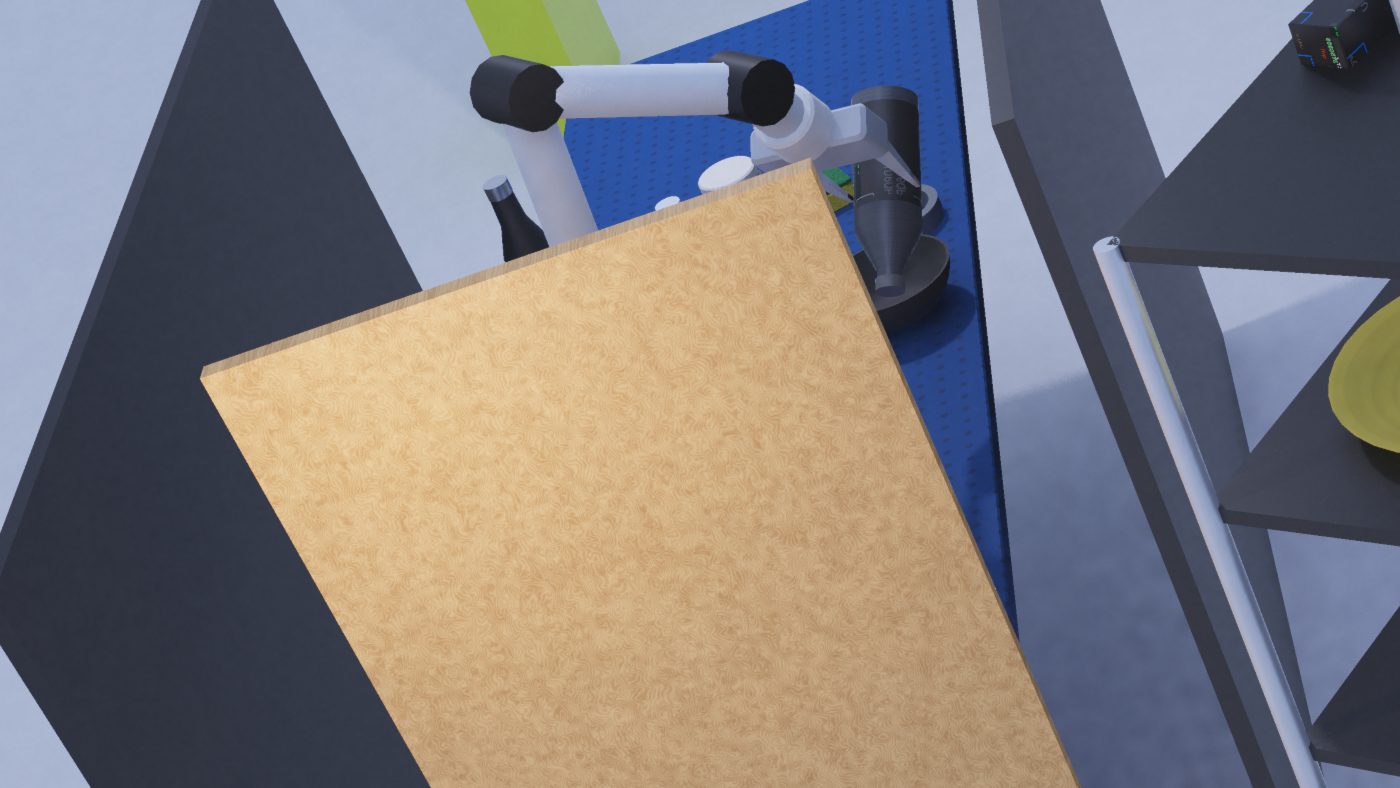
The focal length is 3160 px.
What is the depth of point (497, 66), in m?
2.913
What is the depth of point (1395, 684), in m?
2.563
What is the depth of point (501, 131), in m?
6.093
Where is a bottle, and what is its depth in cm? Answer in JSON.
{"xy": [889, 192], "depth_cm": 317.1}
